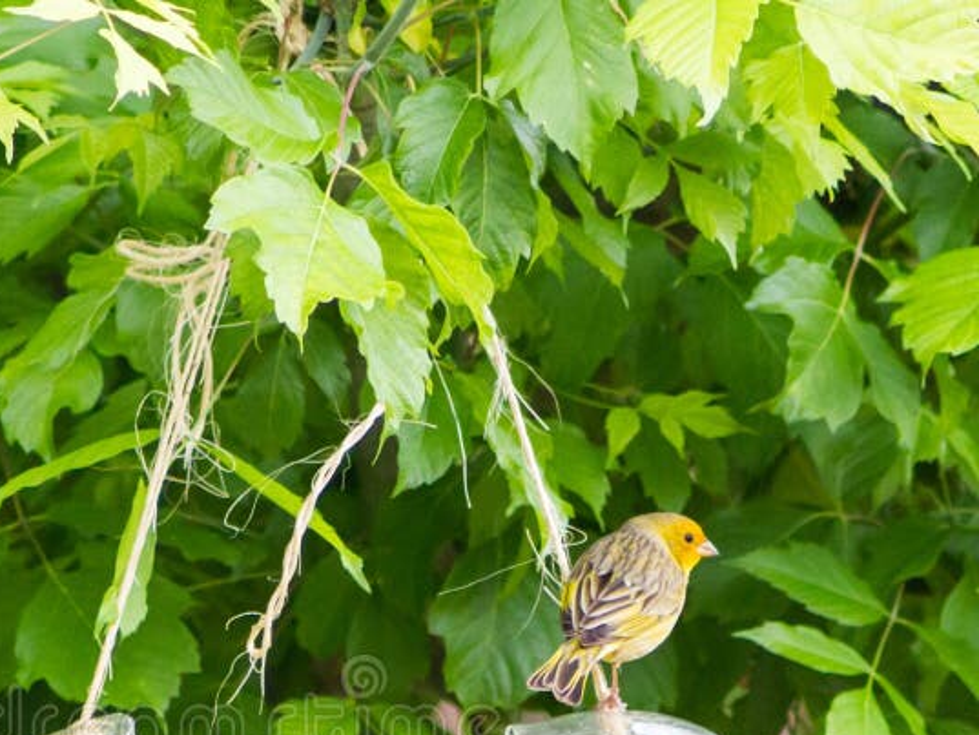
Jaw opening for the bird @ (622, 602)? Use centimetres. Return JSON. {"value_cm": 3.8}
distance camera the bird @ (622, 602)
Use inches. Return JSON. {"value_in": 36.3}
